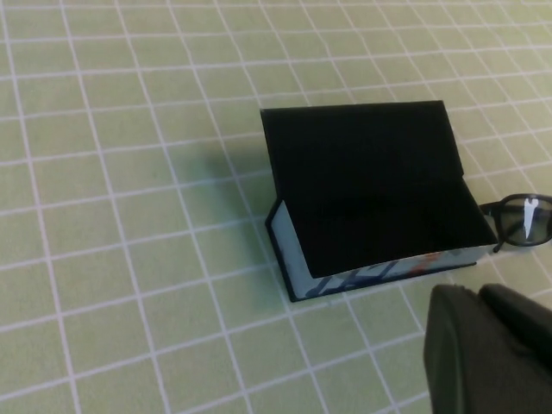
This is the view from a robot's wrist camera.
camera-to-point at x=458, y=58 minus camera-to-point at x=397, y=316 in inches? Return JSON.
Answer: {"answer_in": 7.3}
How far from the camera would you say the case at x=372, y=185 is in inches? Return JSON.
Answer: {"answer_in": 15.0}
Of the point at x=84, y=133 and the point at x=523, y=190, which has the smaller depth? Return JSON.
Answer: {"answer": "point at x=84, y=133"}
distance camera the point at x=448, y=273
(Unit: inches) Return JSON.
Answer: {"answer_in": 16.2}
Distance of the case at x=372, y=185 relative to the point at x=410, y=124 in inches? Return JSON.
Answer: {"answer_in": 2.5}
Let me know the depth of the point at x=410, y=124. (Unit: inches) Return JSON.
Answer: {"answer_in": 16.0}
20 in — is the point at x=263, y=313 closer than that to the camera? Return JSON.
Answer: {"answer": true}
